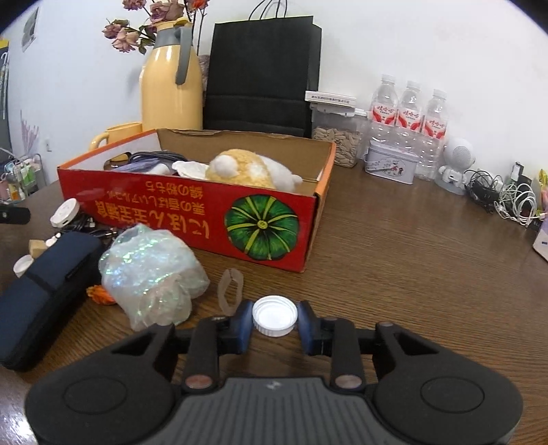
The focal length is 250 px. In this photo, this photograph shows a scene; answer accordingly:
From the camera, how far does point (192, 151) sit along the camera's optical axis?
419mm

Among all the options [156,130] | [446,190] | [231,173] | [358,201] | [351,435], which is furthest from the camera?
[446,190]

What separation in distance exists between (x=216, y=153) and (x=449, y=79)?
571 millimetres

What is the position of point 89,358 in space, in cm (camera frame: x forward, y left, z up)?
(5.5, 5.5, -3.3)

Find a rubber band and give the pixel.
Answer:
[230,286]

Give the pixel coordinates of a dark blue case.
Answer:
[45, 294]

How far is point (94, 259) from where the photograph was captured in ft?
0.562

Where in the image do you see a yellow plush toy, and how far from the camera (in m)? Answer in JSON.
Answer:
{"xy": [247, 168], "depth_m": 0.216}

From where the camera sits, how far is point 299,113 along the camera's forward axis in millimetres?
486

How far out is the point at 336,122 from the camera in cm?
45.8

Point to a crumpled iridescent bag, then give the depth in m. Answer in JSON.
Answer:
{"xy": [151, 270], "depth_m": 0.128}

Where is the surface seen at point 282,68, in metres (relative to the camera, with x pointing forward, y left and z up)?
(0.445, -0.016, 0.378)

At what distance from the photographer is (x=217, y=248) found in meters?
0.220

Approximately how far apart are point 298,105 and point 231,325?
50.2 cm

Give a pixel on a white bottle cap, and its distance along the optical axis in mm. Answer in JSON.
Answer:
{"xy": [275, 316], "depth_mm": 128}

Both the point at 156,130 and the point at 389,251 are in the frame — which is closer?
the point at 389,251

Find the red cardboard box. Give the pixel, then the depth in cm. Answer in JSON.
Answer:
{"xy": [192, 219], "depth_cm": 20.9}

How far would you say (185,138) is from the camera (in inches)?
16.00

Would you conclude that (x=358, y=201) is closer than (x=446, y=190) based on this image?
Yes

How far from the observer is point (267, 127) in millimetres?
526

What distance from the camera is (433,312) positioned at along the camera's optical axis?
18.4cm

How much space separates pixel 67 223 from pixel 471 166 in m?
0.755

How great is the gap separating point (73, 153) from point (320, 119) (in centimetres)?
130.1
